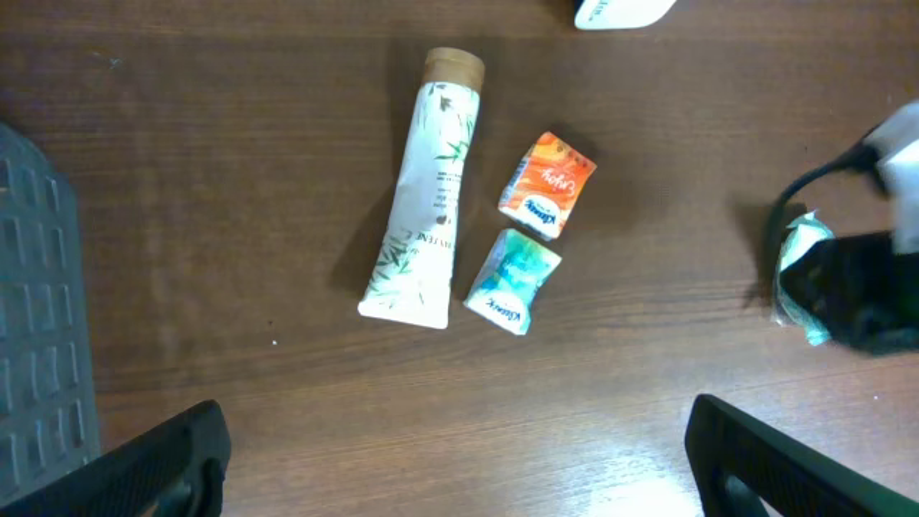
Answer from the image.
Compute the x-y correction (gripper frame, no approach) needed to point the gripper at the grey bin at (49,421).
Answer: left by 23.4 cm and down by 12.6 cm
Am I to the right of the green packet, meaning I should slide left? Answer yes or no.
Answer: no
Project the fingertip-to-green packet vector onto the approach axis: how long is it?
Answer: 25.4 cm
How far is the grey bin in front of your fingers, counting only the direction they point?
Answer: 12.4 cm
